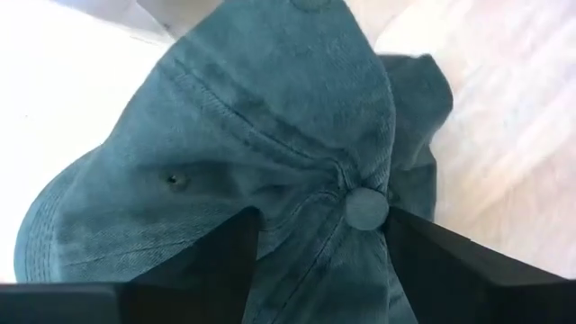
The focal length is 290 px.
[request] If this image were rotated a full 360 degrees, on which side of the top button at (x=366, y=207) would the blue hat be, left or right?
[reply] left
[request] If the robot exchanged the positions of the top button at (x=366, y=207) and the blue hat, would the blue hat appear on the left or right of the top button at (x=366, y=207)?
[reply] right
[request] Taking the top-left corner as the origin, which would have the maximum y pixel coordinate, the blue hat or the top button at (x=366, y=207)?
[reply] the top button
